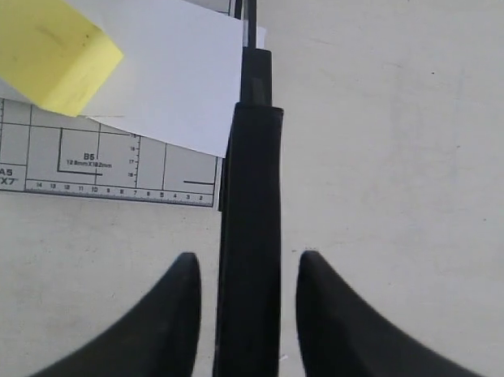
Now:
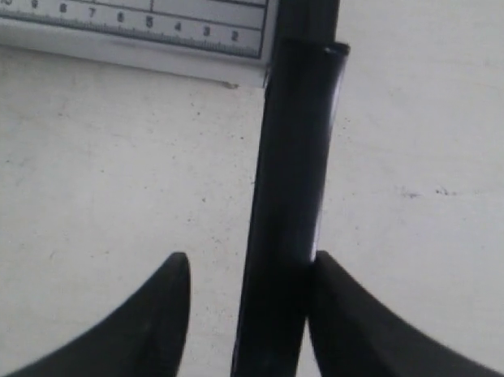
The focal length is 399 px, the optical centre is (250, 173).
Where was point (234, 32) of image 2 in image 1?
[200, 196]
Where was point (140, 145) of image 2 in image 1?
[155, 237]
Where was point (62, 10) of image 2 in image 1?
[121, 192]
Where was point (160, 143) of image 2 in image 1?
[165, 234]
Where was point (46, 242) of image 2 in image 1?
[110, 290]
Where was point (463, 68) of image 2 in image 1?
[317, 186]
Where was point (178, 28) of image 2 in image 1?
[175, 196]
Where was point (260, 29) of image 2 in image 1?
[212, 194]
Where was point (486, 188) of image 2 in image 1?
[330, 245]
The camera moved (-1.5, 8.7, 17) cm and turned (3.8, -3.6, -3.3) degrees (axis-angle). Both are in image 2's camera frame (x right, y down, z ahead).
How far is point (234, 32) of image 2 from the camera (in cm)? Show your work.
Same point in image 1: (200, 196)
Lens distortion: small
Corrected for the turn = (200, 196) rotated by (-3.8, 3.6, 3.3) degrees = (223, 220)
Parallax in y = 220 - 32 = 188 px
Pixels from centre = 220 - 173 = 47 px
Depth = (focal length * move down - pixels from centre * move ahead) / parallax = (399 * 8.7 - 47 * 17) / 188 = (3471.3 - 799) / 188 = 2672.3 / 188 = 14.2 cm
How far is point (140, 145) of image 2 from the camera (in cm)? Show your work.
Same point in image 1: (155, 237)
Lens distortion: small
Corrected for the turn = (155, 237) rotated by (-3.8, 3.6, 3.3) degrees = (176, 259)
Parallax in y = 259 - 145 = 114 px
Pixels from centre = 259 - 173 = 86 px
Depth = (focal length * move down - pixels from centre * move ahead) / parallax = (399 * 8.7 - 86 * 17) / 114 = (3471.3 - 1462) / 114 = 2009.3 / 114 = 17.6 cm
